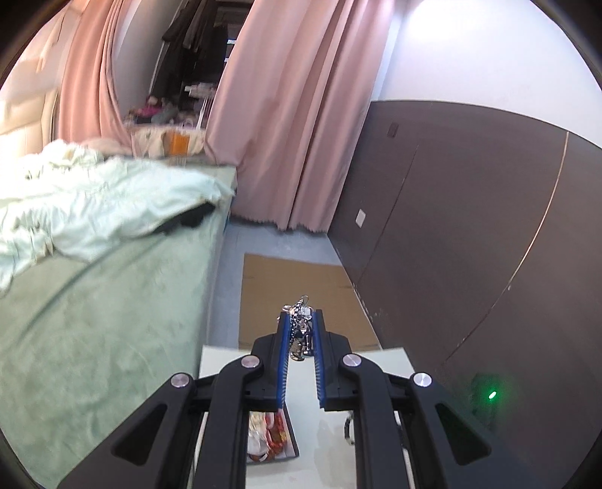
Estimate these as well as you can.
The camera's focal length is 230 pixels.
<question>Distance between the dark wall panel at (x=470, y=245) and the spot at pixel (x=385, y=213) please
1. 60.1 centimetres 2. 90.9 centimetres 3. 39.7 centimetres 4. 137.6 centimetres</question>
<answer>1. 60.1 centimetres</answer>
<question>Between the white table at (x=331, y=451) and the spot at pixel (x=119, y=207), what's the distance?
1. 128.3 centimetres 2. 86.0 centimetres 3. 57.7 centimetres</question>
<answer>2. 86.0 centimetres</answer>
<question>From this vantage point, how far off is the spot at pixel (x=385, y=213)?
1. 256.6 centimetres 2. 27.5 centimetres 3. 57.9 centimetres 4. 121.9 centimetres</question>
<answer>4. 121.9 centimetres</answer>
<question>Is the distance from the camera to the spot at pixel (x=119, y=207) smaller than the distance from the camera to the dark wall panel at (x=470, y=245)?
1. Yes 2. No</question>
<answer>1. Yes</answer>
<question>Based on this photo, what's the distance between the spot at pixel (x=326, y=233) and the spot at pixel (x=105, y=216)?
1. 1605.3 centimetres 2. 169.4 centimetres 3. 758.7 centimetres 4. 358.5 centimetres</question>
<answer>2. 169.4 centimetres</answer>
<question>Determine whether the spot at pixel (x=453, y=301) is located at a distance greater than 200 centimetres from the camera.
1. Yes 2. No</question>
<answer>2. No</answer>
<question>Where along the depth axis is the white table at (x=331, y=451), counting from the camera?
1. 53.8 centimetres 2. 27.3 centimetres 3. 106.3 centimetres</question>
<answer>2. 27.3 centimetres</answer>
